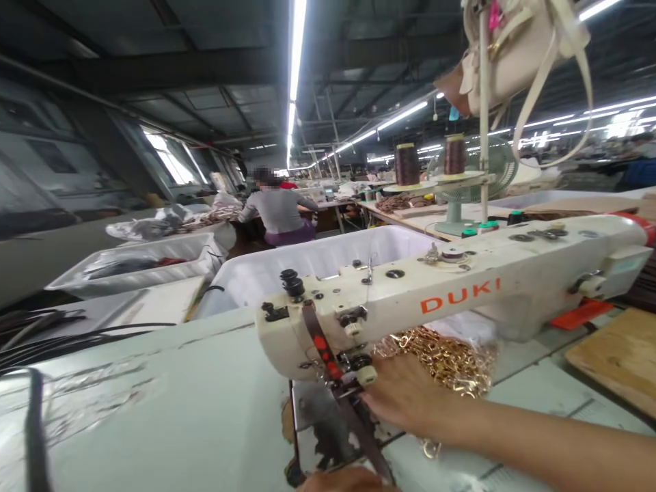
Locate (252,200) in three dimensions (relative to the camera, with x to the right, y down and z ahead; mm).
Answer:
(-566, -466, 1757)

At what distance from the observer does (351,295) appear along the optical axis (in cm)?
20.7

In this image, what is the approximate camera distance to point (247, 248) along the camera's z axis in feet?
7.645

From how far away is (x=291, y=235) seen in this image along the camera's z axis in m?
1.875

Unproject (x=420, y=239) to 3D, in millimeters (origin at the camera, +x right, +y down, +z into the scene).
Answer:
(498, -43, 1067)

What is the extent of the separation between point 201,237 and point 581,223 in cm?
196.4

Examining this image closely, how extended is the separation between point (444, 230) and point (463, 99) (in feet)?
2.134

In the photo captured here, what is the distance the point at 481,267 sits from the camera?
0.209m

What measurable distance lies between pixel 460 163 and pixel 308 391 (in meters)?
0.646

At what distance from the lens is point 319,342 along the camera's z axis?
0.156 meters

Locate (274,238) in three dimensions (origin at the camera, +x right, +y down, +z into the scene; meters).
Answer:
(-0.439, -0.082, 1.906)

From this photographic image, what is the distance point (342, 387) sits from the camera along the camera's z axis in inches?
11.50

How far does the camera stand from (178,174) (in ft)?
28.323

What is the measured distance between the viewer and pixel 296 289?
8.74 inches

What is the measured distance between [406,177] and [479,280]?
0.352 m

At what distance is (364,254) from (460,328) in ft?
3.235

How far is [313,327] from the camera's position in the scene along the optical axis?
6.14 inches
